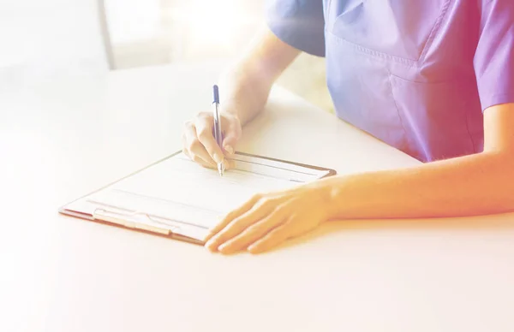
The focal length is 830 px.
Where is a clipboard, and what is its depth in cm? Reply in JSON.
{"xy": [158, 205], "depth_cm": 110.8}
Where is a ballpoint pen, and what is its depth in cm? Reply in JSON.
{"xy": [218, 125], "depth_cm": 127.8}
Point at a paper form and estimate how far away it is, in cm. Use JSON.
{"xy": [198, 189], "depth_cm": 115.6}
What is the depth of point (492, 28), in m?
1.084
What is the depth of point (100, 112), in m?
1.539
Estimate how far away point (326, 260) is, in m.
1.004
